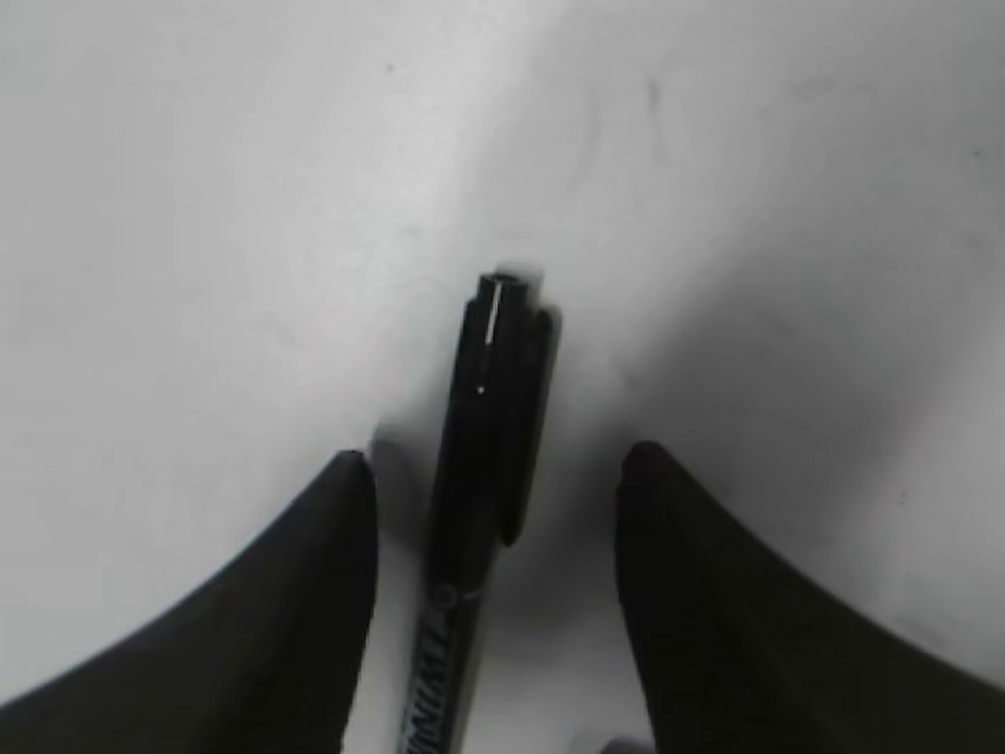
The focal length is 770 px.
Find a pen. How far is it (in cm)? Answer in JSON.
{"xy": [500, 395], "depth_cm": 10.4}
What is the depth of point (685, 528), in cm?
9.2
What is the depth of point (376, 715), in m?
0.130
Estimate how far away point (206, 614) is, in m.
0.075
